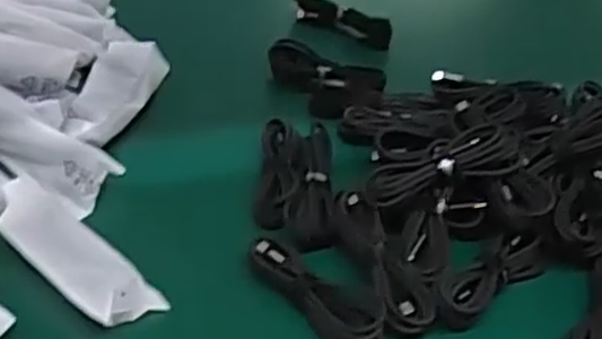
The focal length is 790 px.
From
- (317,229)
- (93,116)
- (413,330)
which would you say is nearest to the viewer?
(413,330)

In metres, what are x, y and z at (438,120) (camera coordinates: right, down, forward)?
(0.111, -0.039, 0.635)

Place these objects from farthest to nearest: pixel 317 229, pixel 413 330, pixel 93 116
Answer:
1. pixel 93 116
2. pixel 317 229
3. pixel 413 330

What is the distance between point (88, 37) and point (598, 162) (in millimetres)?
435

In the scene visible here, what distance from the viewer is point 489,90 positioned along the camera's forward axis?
2.131 ft

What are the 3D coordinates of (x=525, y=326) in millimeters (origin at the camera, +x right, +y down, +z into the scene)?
(150, 104, 526)

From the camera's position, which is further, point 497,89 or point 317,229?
point 497,89

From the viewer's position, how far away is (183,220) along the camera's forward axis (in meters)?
0.581

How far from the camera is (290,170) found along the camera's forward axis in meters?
0.593

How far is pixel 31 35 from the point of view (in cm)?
67.4

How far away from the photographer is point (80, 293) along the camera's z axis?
19.00 inches

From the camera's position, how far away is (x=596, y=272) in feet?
1.781

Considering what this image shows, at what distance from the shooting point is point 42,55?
64.0 centimetres

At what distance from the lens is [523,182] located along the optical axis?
0.562m

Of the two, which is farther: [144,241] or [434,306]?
[144,241]

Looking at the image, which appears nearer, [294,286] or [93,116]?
[294,286]

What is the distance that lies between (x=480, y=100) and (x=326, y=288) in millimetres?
228

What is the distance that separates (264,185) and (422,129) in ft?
0.445

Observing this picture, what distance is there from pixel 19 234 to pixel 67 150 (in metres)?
0.090

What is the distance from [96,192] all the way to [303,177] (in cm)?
15.2

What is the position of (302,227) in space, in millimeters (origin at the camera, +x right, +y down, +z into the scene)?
(1, 41, 549)

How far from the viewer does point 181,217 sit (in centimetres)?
58.3

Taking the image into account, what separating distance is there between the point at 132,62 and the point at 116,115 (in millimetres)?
69
